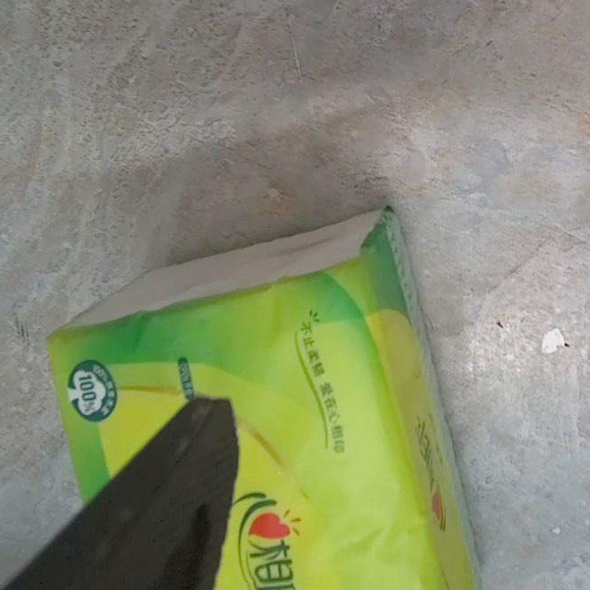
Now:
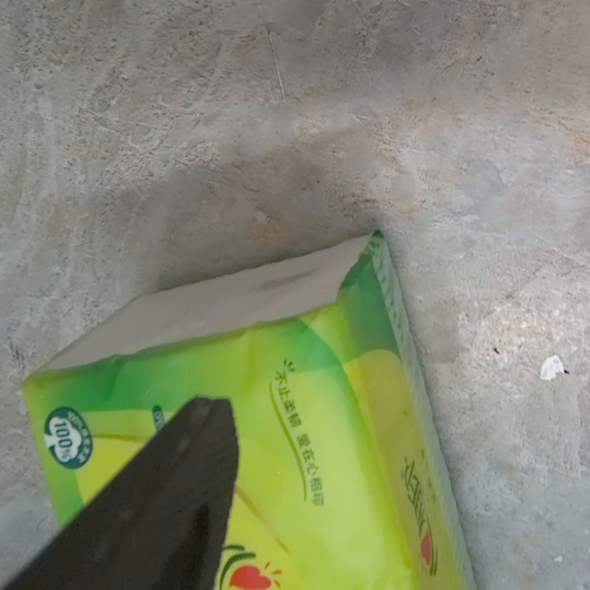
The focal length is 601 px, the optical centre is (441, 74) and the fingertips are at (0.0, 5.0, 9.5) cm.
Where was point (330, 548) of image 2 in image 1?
[349, 495]
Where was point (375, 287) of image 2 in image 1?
[389, 255]
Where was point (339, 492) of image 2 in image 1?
[358, 440]
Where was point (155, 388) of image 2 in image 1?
[181, 340]
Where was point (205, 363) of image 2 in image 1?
[231, 315]
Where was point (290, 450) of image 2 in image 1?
[313, 398]
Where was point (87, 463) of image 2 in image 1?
[110, 416]
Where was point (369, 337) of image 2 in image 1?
[387, 297]
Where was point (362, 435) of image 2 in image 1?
[381, 386]
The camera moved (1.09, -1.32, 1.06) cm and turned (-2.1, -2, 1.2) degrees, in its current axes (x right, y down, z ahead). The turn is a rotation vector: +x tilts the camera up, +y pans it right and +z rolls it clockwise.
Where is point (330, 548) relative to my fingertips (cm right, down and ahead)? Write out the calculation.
Match in image 1: (349, 495)
Lens distortion: small
Without the rotation = (349, 495) rotated by (2.1, 2, -1.2) degrees = (381, 463)
Parallax in y = 463 - 548 = -85 px
Pixels from centre = 463 - 74 = 389 px
Depth = (focal length × move down - pixels from centre × move ahead) / parallax = (601 × (-1.32) - 389 × 1.06) / (-85) = (-793.32 - 412.34) / (-85) = -1205.66 / (-85) = 14.2 cm
Right of the camera ≈ -2.6 cm
Down from the camera ≈ 10.5 cm
From the fingertips = (right, down, depth) - fingertips = (-2.6, 10.5, 14.2) - (0.0, 5.0, 9.5) = (-2.6, 5.5, 4.7) cm
Between the fingers? no
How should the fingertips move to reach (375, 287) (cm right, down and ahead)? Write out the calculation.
Match in image 1: (389, 255)
Lens distortion: small
Without the rotation = (389, 255) rotated by (2.1, 2, -1.2) degrees = (414, 232)
Parallax in y = 232 - 287 = -55 px
Pixels from centre = 232 - 74 = 158 px
Depth = (focal length × move down - pixels from centre × move ahead) / parallax = (601 × (-1.32) - 158 × 1.06) / (-55) = (-793.32 - 167.48) / (-55) = -960.8 / (-55) = 17.5 cm
Right of the camera ≈ -1.9 cm
Down from the camera ≈ 5.8 cm
From the fingertips = (right, down, depth) - fingertips = (-1.9, 5.8, 17.5) - (0.0, 5.0, 9.5) = (-1.9, 0.8, 8.0) cm
Between the fingers? no
